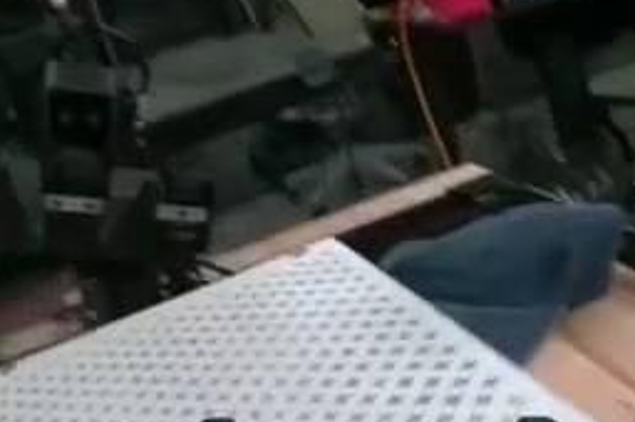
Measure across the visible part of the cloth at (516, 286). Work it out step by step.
Real span ≈ 10.1 cm
Endpoints: (494, 217), (537, 349)
Span in the image = √((537 − 494)² + (349 − 217)²) = 139 px
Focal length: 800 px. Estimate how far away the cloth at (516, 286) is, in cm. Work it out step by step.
Distance = focal length × real span ÷ span in the image = 800 × 10.1 ÷ 139 = 58.1 cm
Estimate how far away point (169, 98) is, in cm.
103.6
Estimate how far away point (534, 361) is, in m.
0.55
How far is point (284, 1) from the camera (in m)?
3.10
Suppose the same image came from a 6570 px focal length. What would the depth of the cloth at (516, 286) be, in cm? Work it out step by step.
Distance = focal length × real span ÷ span in the image = 6570 × 10.1 ÷ 139 = 477.4 cm
